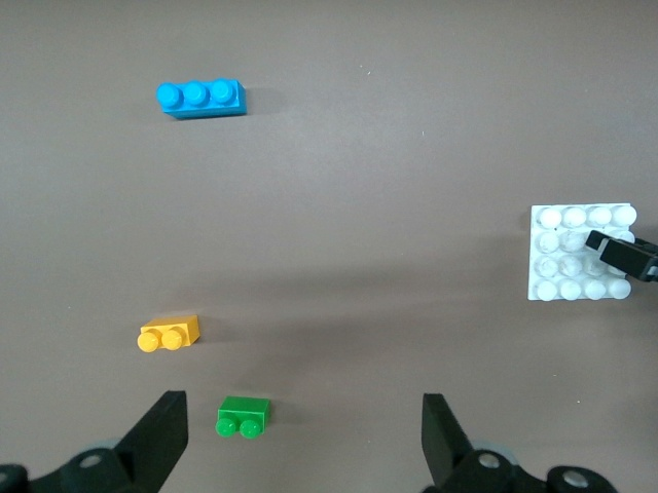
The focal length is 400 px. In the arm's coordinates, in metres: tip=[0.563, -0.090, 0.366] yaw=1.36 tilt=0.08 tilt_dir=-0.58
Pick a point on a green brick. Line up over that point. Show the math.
Green brick: pixel (244, 416)
Spot straight below the gripper: (333, 250)
Offset right in the picture ≈ -0.120 m
Offset up in the picture ≈ -0.214 m
Picture right, in the arm's axes = (cos(yaw), sin(yaw)) = (cos(1.36), sin(1.36)) = (0.209, 0.978)
Picture up, in the arm's axes = (-sin(yaw), cos(yaw)) = (-0.978, 0.209)
Move = offset right × picture right + offset up × picture up = -0.120 × (0.209, 0.978) + (-0.214) × (-0.978, 0.209) = (0.184, -0.162) m
Target = tip + move = (0.563, -0.090) + (0.184, -0.162) = (0.747, -0.252) m
Distance to move = √(0.184² + (-0.162)²) = 0.245 m
Lined up already (within 0.02 m)? 0.245 ≥ 0.02, so no
